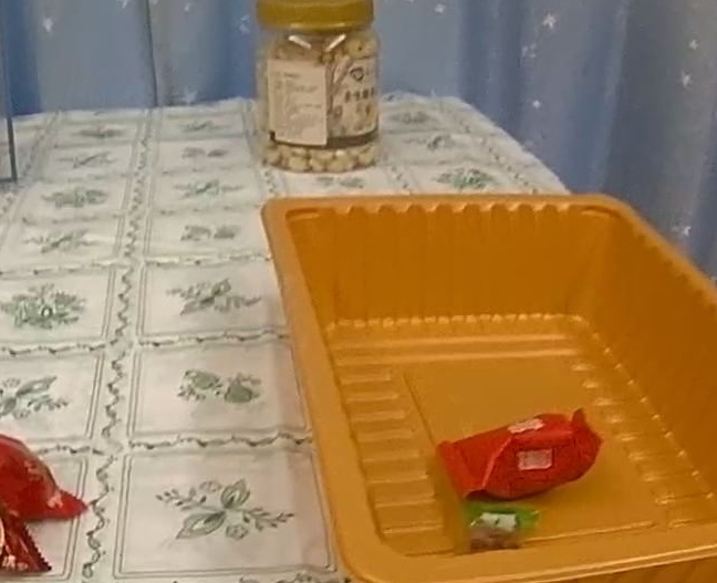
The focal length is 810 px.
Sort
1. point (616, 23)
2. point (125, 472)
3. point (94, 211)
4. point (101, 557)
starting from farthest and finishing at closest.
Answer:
point (616, 23)
point (94, 211)
point (125, 472)
point (101, 557)

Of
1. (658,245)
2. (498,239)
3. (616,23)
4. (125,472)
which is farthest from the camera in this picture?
(616,23)

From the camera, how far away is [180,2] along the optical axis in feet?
2.760

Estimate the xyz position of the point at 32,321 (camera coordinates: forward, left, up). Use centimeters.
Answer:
(44.3, 18.2, -1.4)

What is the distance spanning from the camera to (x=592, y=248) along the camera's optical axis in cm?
47.3

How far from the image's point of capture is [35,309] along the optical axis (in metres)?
0.452

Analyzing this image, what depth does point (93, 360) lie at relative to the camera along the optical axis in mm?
413

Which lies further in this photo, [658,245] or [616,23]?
[616,23]

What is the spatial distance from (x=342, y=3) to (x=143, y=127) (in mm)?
257

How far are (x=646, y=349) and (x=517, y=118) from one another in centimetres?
67.0

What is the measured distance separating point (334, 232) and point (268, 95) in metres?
0.250

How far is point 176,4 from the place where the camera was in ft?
2.758

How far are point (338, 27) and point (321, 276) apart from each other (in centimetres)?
26.8

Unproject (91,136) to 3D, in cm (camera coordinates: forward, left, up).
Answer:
(74.8, 24.4, 15.2)

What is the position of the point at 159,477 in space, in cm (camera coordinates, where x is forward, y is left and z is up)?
(33.5, 8.3, -7.8)

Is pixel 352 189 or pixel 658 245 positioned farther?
pixel 352 189

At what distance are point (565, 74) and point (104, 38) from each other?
561 mm

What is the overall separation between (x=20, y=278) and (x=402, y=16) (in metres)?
0.567

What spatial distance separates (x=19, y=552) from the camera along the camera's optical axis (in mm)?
279

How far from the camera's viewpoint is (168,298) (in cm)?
47.0

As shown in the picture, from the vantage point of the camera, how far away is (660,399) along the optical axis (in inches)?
15.78

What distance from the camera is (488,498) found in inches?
12.84

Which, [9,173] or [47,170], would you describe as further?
[47,170]
